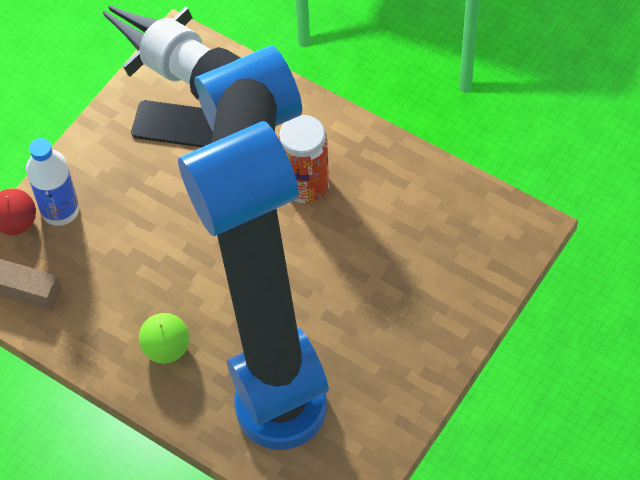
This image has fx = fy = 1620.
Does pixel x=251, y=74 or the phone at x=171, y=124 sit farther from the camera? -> the phone at x=171, y=124
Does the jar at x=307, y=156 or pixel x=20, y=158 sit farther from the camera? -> pixel x=20, y=158
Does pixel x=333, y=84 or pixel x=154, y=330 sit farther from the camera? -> pixel x=333, y=84
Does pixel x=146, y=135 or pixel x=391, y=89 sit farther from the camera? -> pixel x=391, y=89
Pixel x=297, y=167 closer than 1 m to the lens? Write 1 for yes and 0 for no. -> 0
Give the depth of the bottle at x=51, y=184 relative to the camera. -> about 2.30 m
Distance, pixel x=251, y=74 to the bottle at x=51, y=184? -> about 0.45 m
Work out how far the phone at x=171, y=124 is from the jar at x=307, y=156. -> about 0.28 m
